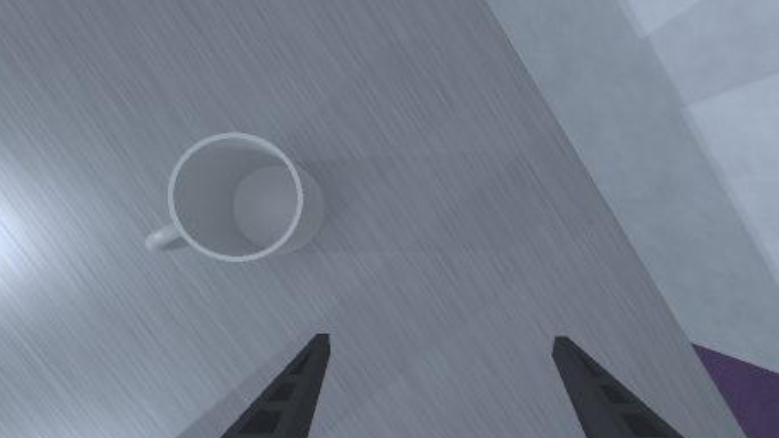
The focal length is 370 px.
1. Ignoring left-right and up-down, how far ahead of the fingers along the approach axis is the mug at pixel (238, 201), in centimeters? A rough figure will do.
19 cm
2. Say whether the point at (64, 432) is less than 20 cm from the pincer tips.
no
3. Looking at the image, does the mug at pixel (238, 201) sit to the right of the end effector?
no
